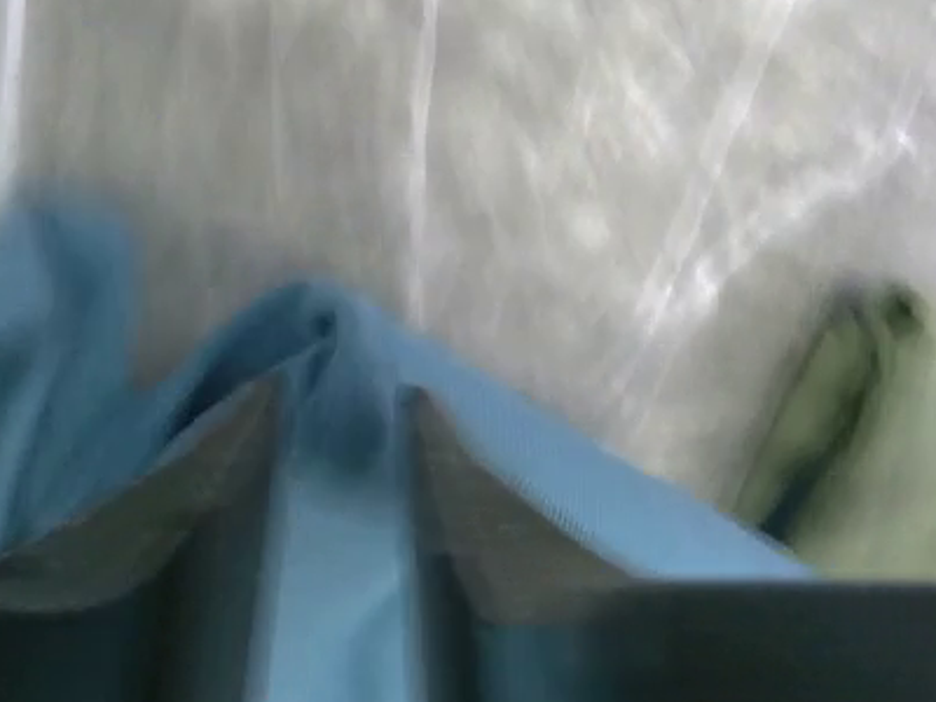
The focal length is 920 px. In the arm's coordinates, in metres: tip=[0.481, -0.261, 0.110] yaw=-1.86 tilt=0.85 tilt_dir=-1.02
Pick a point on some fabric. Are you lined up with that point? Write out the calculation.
Fabric: at (888, 473)
Going straight down, the gripper lands at: (134, 283)
Gap right in the picture ≈ 0.306 m
Gap up in the picture ≈ -0.124 m
Picture right, in the arm's axes = (cos(yaw), sin(yaw)) = (cos(-1.86), sin(-1.86)) = (-0.285, -0.958)
Picture up, in the arm's axes = (-sin(yaw), cos(yaw)) = (0.958, -0.285)
Move = gap right × picture right + gap up × picture up = 0.306 × (-0.285, -0.958) + (-0.124) × (0.958, -0.285) = (-0.206, -0.258) m
Target = tip + move = (0.481, -0.261) + (-0.206, -0.258) = (0.275, -0.519) m
Distance to move = √((-0.206)² + (-0.258)²) = 0.330 m
Lined up (within 0.02 m)? 0.330 ≥ 0.02, so no
